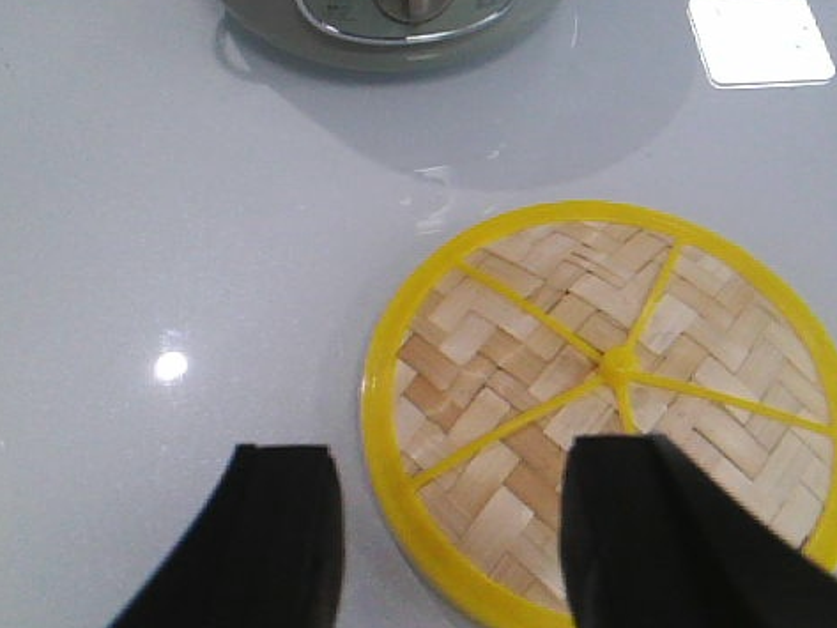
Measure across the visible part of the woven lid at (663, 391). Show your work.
Real size ≈ 22.0 cm
Edges: (379, 494), (825, 334)
Size in pixels = √((825 - 379)² + (494 - 334)²) = 474 px
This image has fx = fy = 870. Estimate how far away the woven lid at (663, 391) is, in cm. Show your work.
Depth = focal length × real size / size in pixels = 870 × 22.0 / 474 = 40.4 cm
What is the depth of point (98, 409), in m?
0.407
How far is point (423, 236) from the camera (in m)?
0.465
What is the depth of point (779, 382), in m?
0.388
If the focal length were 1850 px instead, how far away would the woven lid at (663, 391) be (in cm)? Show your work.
Depth = focal length × real size / size in pixels = 1850 × 22.0 / 474 = 85.9 cm
